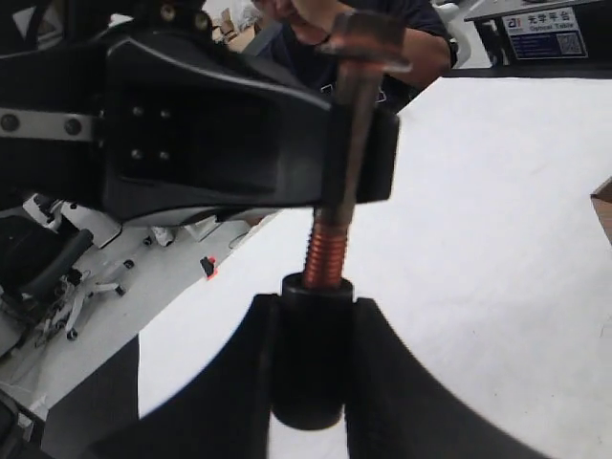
Query: How far does the black sleeve at 309,353 lie from the point of view of this shot? Give it in centimeters. A rough figure will do.
Result: 11cm.
Query: How far does pixel 474,224 lie from the point of view of this shot? Give it in centimeters. A rough figure will do.
Result: 45cm.
Query: How far does pixel 543,336 lie from the point of view of this shot? Give it in centimeters. A rough figure will do.
Result: 32cm.
Query: How far does pixel 359,163 lie from the point of view of this shot? Give it in centimeters. A rough figure will do.
Result: 10cm.
Query: How far does pixel 508,360 lie from the point of view of this shot? Give it in centimeters. A rough figure will do.
Result: 32cm.
Query: How far does pixel 25,377 lie from the point of view of this shot? Give it in centimeters. A rough figure will do.
Result: 332cm.
Query: Which is farther out, pixel 131,277 or pixel 333,357?
Result: Pixel 131,277.
